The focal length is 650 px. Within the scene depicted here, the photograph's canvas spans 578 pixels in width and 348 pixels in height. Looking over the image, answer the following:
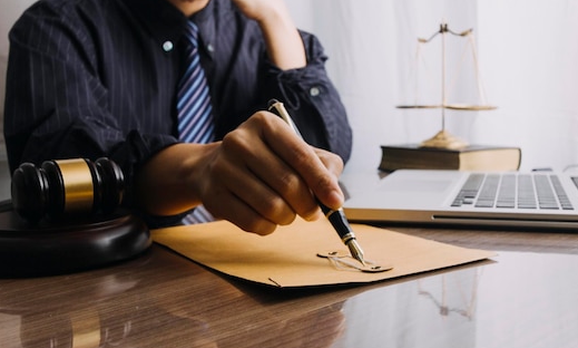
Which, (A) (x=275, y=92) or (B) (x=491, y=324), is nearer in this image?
(B) (x=491, y=324)

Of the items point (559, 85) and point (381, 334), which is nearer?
point (381, 334)

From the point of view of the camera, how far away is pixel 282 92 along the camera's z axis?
1157 mm

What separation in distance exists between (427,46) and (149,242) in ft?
3.24

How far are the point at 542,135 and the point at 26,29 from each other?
98 cm

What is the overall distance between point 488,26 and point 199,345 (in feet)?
3.76

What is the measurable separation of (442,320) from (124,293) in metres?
0.23

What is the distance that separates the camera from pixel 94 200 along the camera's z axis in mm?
567

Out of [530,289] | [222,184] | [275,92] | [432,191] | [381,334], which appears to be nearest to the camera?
[381,334]

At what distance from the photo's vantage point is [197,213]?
0.84 meters

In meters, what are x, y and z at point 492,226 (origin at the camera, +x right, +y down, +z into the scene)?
(0.22, 0.06, 0.70)

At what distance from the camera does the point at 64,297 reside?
0.48m

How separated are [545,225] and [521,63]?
0.73 m

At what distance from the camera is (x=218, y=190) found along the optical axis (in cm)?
61

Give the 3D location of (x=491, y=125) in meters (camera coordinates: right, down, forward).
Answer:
(0.43, -0.10, 1.36)

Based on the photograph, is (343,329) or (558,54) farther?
(558,54)

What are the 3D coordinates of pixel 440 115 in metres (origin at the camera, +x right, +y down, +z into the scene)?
(0.34, -0.13, 1.44)

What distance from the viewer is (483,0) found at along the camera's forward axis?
4.38 ft

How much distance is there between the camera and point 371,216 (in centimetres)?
72

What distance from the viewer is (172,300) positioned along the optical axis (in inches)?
18.2

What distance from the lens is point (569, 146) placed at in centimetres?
129

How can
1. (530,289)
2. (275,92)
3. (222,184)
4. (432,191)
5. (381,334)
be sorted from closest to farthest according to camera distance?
(381,334), (530,289), (222,184), (432,191), (275,92)

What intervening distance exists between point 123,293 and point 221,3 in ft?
3.09
